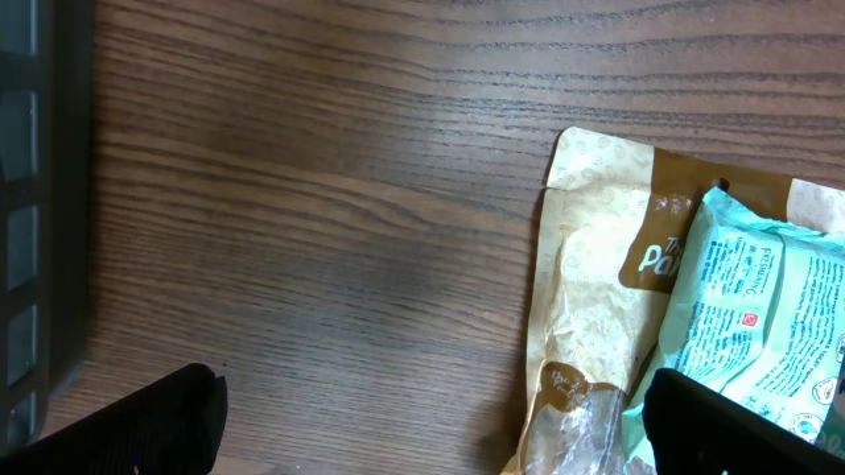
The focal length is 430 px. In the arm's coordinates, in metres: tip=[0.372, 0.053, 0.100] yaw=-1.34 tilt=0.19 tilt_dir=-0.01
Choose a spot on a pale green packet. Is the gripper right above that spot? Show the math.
Pale green packet: pixel (753, 330)
Where the gripper would land: (411, 249)
Gap right in the picture: about 0.140 m
Gap up in the picture: about -0.024 m
Picture right, in the arm's axes = (cos(yaw), sin(yaw)) = (cos(-1.34), sin(-1.34)) = (0.229, -0.973)
Picture up, in the arm's axes = (-sin(yaw), cos(yaw)) = (0.973, 0.229)
Move = gap right * picture right + gap up * picture up = 0.140 * (0.229, -0.973) + (-0.024) * (0.973, 0.229) = (0.009, -0.142) m
Target = tip + move = (0.372, 0.053) + (0.009, -0.142) = (0.381, -0.089) m
Distance to move = sqrt(0.009^2 + (-0.142)^2) = 0.142 m
Lined up (within 0.02 m)? 0.142 >= 0.02, so no
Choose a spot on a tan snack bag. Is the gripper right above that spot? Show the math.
Tan snack bag: pixel (626, 190)
Where the gripper would land: (411, 249)
Gap right in the picture: about 0.094 m
Gap up in the picture: about 0.029 m
Picture right, in the arm's axes = (cos(yaw), sin(yaw)) = (cos(-1.34), sin(-1.34)) = (0.229, -0.973)
Picture up, in the arm's axes = (-sin(yaw), cos(yaw)) = (0.973, 0.229)
Move = gap right * picture right + gap up * picture up = 0.094 * (0.229, -0.973) + 0.029 * (0.973, 0.229) = (0.050, -0.085) m
Target = tip + move = (0.372, 0.053) + (0.050, -0.085) = (0.422, -0.032) m
Distance to move = sqrt(0.050^2 + (-0.085)^2) = 0.099 m
Lined up (within 0.02 m)? 0.099 >= 0.02, so no
